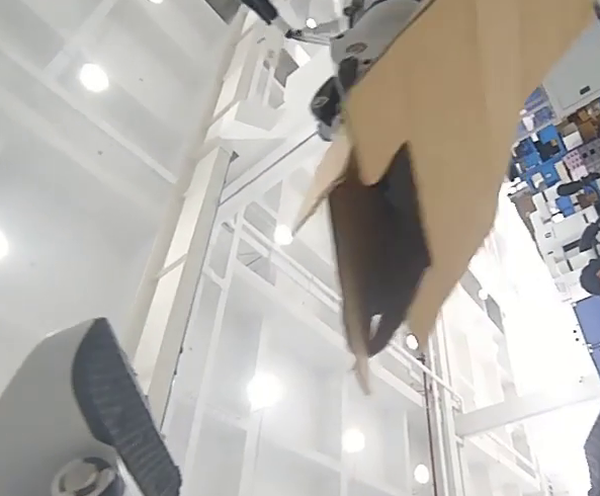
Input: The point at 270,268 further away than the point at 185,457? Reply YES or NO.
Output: YES
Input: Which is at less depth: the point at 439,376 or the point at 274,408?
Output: The point at 274,408
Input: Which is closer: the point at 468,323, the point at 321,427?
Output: The point at 321,427
